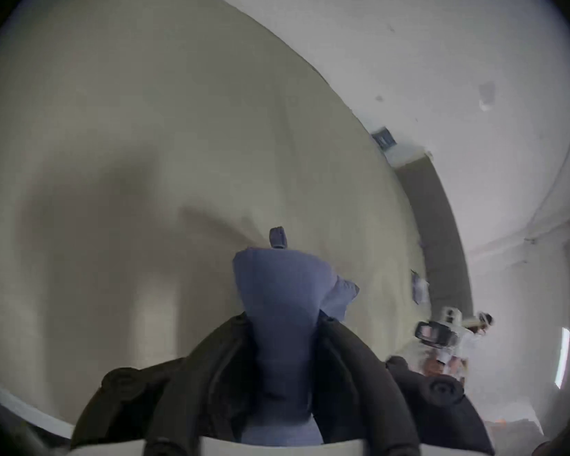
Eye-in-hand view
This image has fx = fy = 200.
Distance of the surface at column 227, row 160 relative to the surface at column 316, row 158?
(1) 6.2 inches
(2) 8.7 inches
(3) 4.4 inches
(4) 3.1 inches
2
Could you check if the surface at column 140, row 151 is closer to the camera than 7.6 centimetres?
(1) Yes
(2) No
2
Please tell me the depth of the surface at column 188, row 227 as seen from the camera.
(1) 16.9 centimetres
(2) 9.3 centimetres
1
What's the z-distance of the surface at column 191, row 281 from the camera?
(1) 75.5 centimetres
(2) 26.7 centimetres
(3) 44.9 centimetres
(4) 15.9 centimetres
4
